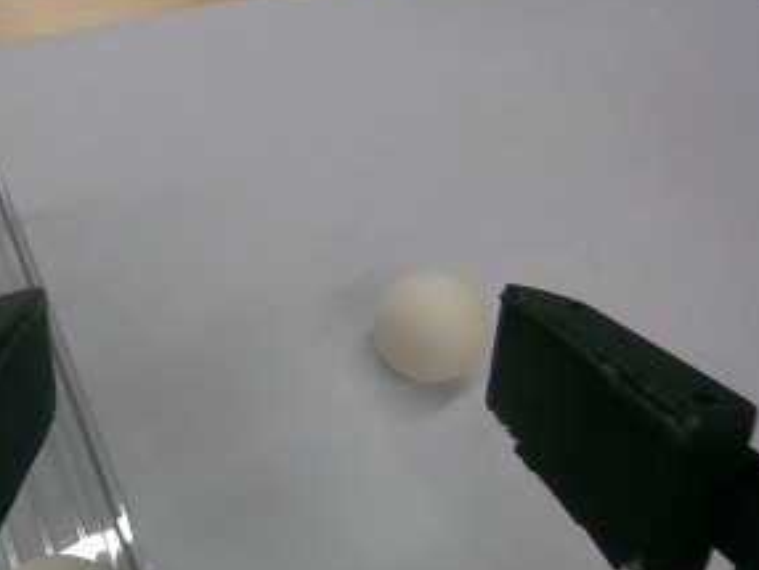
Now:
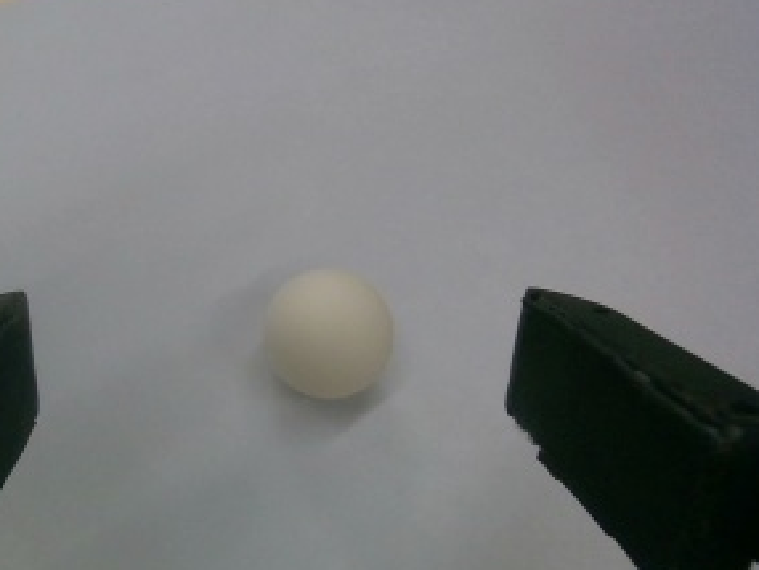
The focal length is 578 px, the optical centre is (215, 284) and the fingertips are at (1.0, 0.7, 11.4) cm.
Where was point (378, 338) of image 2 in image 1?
[476, 332]
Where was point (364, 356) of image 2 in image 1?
[463, 347]
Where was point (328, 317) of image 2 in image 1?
[432, 311]
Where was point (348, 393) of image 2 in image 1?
[449, 378]
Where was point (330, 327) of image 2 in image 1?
[439, 318]
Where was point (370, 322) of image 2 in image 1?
[469, 318]
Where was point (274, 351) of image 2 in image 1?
[382, 338]
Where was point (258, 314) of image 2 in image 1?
[369, 305]
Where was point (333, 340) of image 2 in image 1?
[441, 330]
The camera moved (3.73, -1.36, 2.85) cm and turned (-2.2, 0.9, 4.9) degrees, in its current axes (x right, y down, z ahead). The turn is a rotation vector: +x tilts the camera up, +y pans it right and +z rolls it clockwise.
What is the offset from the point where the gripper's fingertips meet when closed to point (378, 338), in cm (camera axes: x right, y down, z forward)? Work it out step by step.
Match in image 1: (476, 332)
Lens distortion: small
Without the rotation = (476, 332) rotated by (2.2, -0.9, -4.9) degrees = (467, 288)
Shift in x = 467 - 378 = 89 px
Pixels from centre = 467 - 215 = 252 px
Depth = (focal length × move right - pixels from centre × move ahead) / shift = (578 × 3.73 - 252 × 2.85) / 89 = (2155.94 - 718.2) / 89 = 1437.74 / 89 = 16.2 cm
Right of the camera = (x - centre x) × depth / focal length = (378 - 215) × 16.2 / 578 = 4.6 cm
Down from the camera = (y - centre y) × depth / focal length = (338 - 284) × 16.2 / 578 = 1.5 cm
From the fingertips = (right, down, depth) - fingertips = (4.6, 1.5, 16.2) - (1.0, 0.7, 11.4) = (3.6, 0.8, 4.8) cm
Between the fingers? no
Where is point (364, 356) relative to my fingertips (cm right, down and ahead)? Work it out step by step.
Match in image 1: (463, 347)
Lens distortion: small
Without the rotation = (463, 347) rotated by (2.2, -0.9, -4.9) degrees = (455, 304)
Shift in x = 455 - 364 = 91 px
Pixels from centre = 455 - 215 = 240 px
Depth = (focal length × move right - pixels from centre × move ahead) / shift = (578 × 3.73 - 240 × 2.85) / 91 = (2155.94 - 684) / 91 = 1471.94 / 91 = 16.2 cm
Right of the camera = (x - centre x) × depth / focal length = (364 - 215) × 16.2 / 578 = 4.2 cm
Down from the camera = (y - centre y) × depth / focal length = (356 - 284) × 16.2 / 578 = 2.0 cm
From the fingertips = (right, down, depth) - fingertips = (4.2, 2.0, 16.2) - (1.0, 0.7, 11.4) = (3.2, 1.3, 4.8) cm
Between the fingers? no
